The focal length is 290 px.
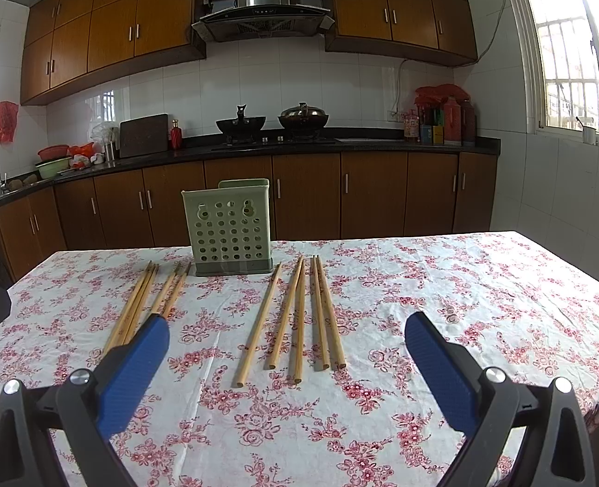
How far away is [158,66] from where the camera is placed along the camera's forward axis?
63.84 inches

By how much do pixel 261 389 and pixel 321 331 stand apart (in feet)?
0.327

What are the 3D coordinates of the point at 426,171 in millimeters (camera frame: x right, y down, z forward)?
(770, -431, 1564)

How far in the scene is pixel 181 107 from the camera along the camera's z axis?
5.877 ft

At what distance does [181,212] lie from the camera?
1525 millimetres

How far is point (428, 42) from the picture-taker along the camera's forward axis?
1.432 meters

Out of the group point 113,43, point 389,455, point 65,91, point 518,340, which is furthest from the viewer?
point 65,91

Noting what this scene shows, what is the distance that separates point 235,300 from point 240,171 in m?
1.215

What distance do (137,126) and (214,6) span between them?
1.099 meters

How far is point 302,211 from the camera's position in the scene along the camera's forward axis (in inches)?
62.85

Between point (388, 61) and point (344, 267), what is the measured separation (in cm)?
204.4

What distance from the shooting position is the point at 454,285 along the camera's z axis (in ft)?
1.307

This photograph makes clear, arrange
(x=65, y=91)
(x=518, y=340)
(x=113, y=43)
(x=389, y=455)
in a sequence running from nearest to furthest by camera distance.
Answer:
(x=389, y=455)
(x=518, y=340)
(x=113, y=43)
(x=65, y=91)

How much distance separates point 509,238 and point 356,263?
0.431 meters

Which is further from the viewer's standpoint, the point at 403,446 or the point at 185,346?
the point at 185,346

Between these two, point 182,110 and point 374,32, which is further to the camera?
point 182,110

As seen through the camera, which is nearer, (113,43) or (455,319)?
(455,319)

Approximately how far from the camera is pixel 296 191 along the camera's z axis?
1549 mm

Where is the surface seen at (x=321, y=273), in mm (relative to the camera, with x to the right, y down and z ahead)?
(34, 47, 447)

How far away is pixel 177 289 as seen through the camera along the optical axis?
395mm

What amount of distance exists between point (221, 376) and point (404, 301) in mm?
251

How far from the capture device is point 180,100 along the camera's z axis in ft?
5.821

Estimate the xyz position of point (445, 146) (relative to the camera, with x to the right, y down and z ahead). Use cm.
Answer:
(92.4, -60.1, 155.2)
